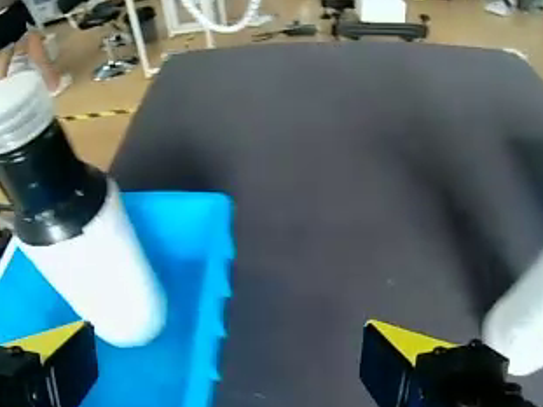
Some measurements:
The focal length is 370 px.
Prompt: What's the depth of the point at column 402, row 75 in this frame? I need it in cm. Just the number.
Response: 49.9

Prompt: What's the depth of the point at column 524, row 193 in this frame? I need it in cm. Just the number.
Response: 33.8

Prompt: What's the depth of the point at column 198, row 268 in this frame? I need it in cm. Just the number.
Response: 28.8

Prompt: What's the depth of the point at column 133, row 128 in this frame? I need it in cm. Just the number.
Response: 44.5

Prompt: What's the depth of the point at column 86, row 399 in this frame? I need it in cm. Just the number.
Response: 21.6

Prompt: What's the depth of the point at column 512, row 175 in this frame? I need it in cm. Just the number.
Response: 35.6

Prompt: What is the depth value of the point at column 103, row 385? I need it in cm. Just the number.
Response: 22.5

Prompt: What is the Euclidean distance between the point at column 512, row 175 and the point at column 86, row 399? I need it in cm. Just the number.
Response: 46.4

